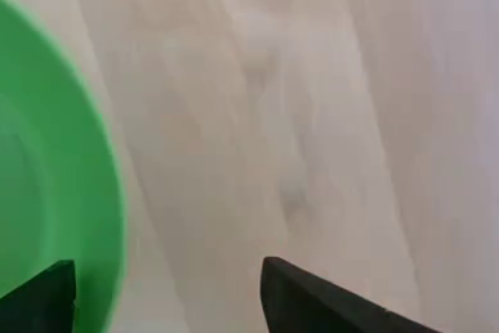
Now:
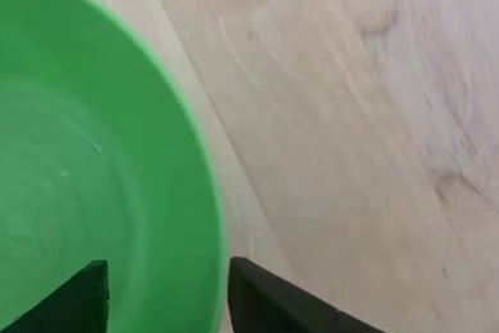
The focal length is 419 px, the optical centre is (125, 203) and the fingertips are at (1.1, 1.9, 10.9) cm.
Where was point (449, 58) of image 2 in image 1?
[306, 109]
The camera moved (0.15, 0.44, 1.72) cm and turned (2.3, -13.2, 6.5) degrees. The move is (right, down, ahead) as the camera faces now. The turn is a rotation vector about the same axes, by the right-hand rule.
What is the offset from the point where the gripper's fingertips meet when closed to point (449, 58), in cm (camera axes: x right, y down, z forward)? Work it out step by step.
Match in image 1: (306, 109)
Lens distortion: small, but the shift is too small to rely on once the turn is undone
Estimated depth ≈ 13.5 cm
Right of the camera ≈ 10.6 cm
Down from the camera ≈ -4.7 cm
Offset = (right, down, depth) − fingertips = (10.6, -4.7, 13.5) − (1.1, 1.9, 10.9) = (9.5, -6.6, 2.6) cm
Would closing now pinch that exact spot? no
